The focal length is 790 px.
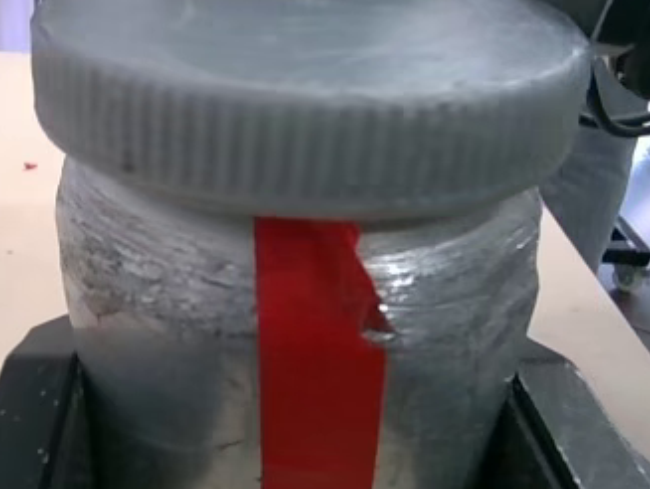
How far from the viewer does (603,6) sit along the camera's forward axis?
75 mm

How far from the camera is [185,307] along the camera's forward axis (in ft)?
0.200

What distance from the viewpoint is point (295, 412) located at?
63 mm

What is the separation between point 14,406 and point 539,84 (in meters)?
0.051

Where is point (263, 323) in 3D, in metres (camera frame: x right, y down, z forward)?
(-0.005, 0.006, 0.060)

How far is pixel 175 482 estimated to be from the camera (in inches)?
2.70

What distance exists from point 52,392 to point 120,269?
0.051 feet

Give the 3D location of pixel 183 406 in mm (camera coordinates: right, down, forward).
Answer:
(-12, 14, 65)

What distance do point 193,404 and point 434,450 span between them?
0.021m

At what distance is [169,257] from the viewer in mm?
60

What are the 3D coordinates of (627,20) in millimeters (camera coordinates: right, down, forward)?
(26, -20, 75)

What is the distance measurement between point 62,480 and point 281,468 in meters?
0.019

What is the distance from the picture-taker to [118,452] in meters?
0.072

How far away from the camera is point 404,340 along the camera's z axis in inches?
2.46

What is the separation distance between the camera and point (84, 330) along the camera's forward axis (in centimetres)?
6.9

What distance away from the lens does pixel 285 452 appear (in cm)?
6.5
